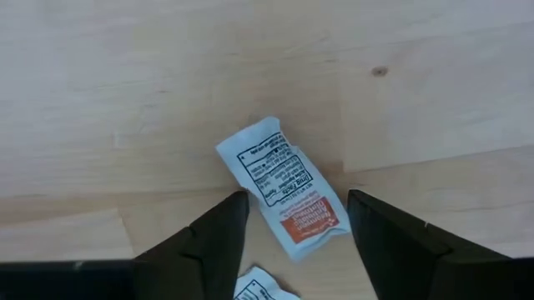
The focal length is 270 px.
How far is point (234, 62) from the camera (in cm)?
8.9
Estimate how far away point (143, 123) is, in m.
0.094
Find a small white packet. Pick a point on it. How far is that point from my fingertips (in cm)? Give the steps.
Where the fingertips would meet: pixel (294, 199), depth ≈ 11.0 cm
Small white packet: pixel (273, 170), depth ≈ 10.0 cm
Forward = object depth − fingertip depth = 10.0 − 11.0 = -1.0 cm
Right of the fingertips ≈ -0.9 cm
Down from the fingertips ≈ -1.3 cm
Distance = √(forward² + right² + down²) = √((-1.0)² + (-0.9)² + (-1.3)²) = 1.9 cm
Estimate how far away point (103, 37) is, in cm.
8.5
